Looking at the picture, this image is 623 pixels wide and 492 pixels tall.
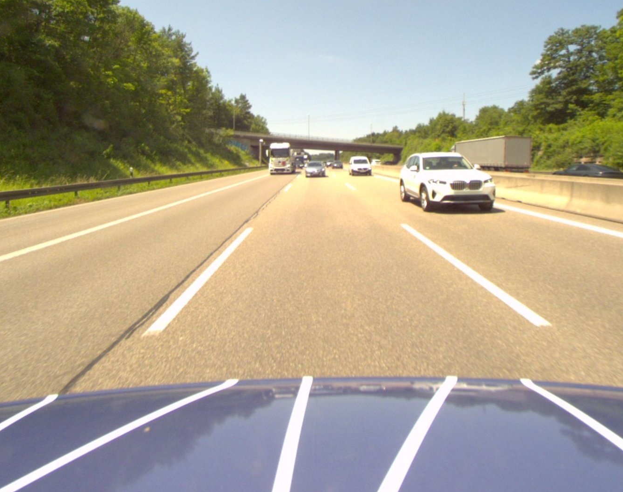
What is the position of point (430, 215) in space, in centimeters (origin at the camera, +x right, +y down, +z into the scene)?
(330, -91, 1204)

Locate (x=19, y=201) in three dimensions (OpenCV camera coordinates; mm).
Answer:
(-9625, -1518, 13860)

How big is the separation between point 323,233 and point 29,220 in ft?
31.4

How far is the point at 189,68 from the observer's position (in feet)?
202

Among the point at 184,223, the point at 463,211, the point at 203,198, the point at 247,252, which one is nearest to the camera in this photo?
the point at 247,252

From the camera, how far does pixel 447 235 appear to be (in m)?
9.12

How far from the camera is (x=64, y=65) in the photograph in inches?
1162

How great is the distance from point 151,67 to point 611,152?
49353 mm

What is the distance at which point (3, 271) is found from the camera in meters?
6.96

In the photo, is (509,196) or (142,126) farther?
(142,126)

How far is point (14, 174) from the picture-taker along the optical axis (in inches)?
743

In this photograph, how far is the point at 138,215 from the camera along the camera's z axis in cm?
1341

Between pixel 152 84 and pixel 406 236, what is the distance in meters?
53.7

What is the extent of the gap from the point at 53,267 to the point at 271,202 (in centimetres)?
985

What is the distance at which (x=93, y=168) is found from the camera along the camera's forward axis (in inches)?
997

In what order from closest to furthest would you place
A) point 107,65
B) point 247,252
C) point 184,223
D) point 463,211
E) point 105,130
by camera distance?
point 247,252 < point 184,223 < point 463,211 < point 105,130 < point 107,65

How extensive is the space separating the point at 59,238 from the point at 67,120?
24839 mm

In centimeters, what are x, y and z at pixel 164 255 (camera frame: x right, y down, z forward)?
(-268, 12, 786)

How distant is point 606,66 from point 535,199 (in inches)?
2819

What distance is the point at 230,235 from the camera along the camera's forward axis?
9785 mm

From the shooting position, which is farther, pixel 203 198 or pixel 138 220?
pixel 203 198

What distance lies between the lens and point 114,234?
406 inches

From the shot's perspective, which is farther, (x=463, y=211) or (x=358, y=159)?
(x=358, y=159)
